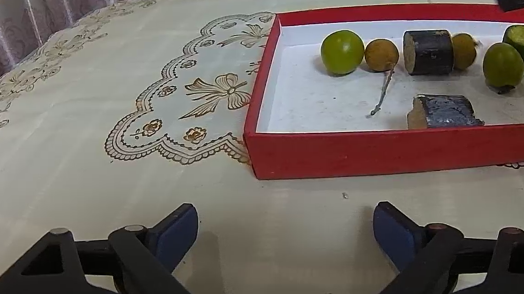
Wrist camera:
To slide the red tray seen at (369, 151) toward the centre of the photo, which side of it should I push, right or left?

Right

For the slowest grab of the red tray seen at (369, 151), should the gripper parked at the right or left edge of the picture be used?

Left

